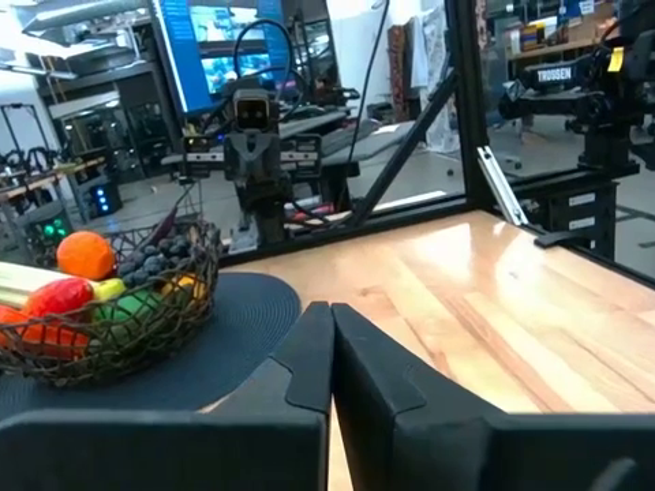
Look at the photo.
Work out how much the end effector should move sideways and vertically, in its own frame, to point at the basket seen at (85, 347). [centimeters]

20.5 cm to the left / 17.7 cm down.

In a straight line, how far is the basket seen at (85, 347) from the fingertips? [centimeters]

38.0 cm.

